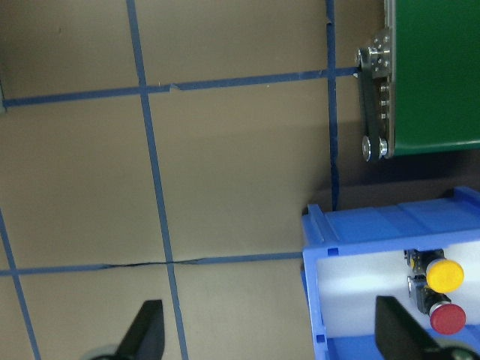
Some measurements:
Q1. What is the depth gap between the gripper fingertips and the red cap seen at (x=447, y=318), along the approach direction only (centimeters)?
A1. 21 cm.

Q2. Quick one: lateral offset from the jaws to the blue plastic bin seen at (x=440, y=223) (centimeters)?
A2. Right by 20 cm.

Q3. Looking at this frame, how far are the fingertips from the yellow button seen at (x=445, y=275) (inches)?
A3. 12 in.

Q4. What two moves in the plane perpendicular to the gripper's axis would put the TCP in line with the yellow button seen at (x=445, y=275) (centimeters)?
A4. Right by 21 cm, down by 6 cm.

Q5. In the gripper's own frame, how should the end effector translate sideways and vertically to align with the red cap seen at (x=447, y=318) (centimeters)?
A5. Right by 21 cm, down by 11 cm.

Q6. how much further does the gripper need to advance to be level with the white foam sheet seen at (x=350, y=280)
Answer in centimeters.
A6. 29 cm.

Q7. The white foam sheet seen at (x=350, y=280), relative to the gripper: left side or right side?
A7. Right.

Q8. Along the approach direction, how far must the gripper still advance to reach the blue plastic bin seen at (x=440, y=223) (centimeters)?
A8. 21 cm.

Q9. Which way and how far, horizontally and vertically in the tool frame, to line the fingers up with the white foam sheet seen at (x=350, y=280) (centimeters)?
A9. Right by 13 cm, down by 10 cm.

